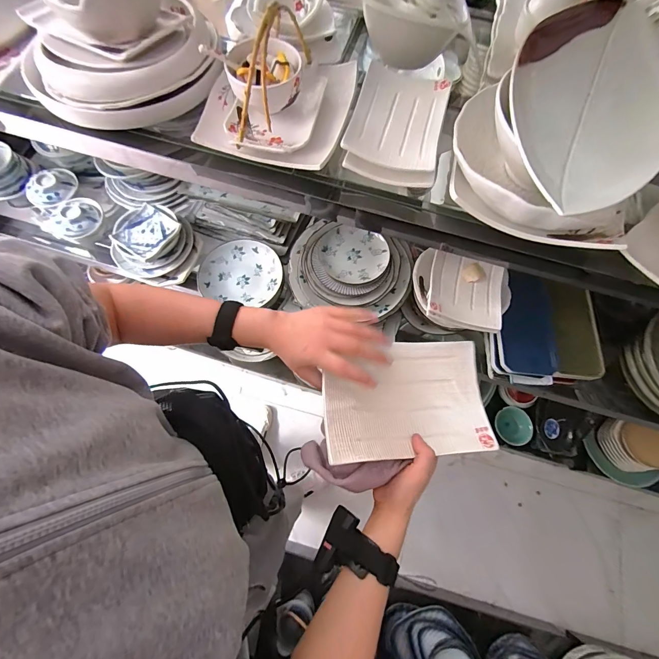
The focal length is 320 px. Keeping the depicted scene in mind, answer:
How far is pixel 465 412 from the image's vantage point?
415 millimetres

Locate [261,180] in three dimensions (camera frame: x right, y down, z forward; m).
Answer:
(-0.119, -0.263, 0.567)

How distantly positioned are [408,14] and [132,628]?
0.811 m

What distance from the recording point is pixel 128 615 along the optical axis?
18.2 cm

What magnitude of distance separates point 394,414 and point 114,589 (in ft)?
0.988

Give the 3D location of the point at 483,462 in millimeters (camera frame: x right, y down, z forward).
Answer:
(645, 558, 1327)

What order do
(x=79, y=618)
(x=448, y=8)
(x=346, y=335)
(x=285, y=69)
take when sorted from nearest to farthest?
(x=79, y=618)
(x=346, y=335)
(x=285, y=69)
(x=448, y=8)

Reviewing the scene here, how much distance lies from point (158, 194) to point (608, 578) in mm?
2093

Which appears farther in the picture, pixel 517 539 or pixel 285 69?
pixel 517 539

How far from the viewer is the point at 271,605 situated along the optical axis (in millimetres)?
974

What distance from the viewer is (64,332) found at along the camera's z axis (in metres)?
0.250

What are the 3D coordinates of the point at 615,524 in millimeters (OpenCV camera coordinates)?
(1173, 798, 1283)

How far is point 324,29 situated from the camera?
1.931 ft

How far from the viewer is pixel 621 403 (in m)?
0.794

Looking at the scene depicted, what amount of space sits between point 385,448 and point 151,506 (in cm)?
23.8

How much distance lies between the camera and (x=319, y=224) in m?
0.755

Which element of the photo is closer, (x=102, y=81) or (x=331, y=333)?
(x=331, y=333)

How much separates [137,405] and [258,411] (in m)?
1.136

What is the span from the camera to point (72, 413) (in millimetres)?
222

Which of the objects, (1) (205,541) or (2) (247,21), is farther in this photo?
(2) (247,21)

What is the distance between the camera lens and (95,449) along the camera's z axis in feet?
0.702

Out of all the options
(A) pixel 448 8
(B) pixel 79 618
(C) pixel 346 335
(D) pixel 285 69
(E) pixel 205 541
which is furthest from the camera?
(A) pixel 448 8

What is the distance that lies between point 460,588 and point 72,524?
1455mm
